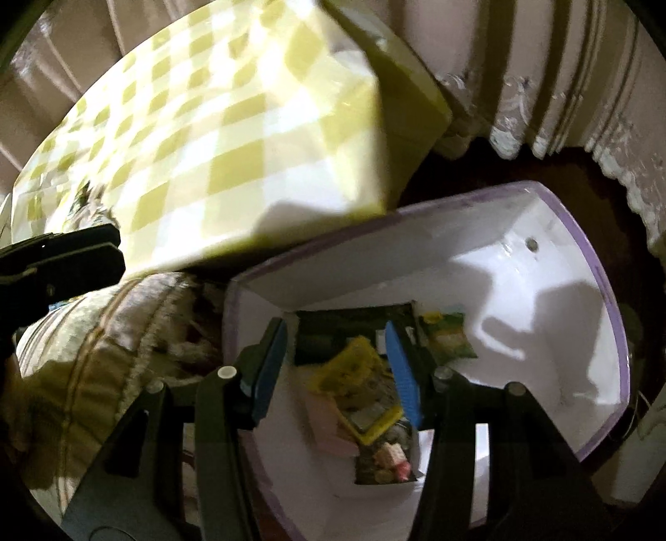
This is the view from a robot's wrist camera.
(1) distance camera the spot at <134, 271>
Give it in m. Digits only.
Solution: 0.186
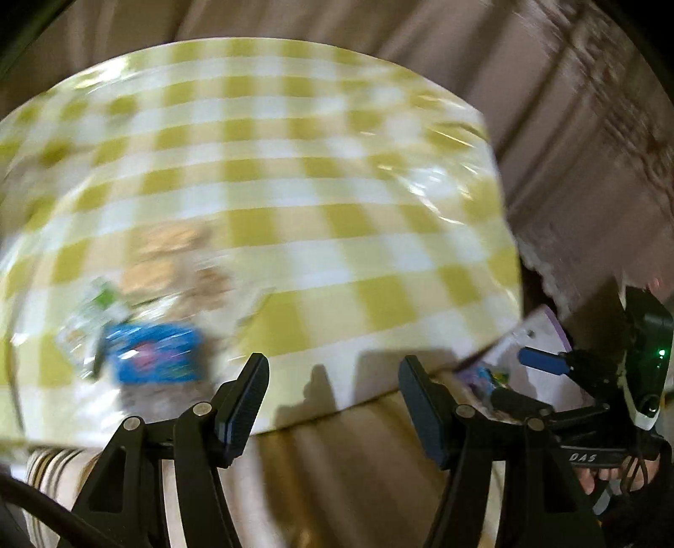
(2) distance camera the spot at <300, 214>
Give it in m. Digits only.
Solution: 0.281
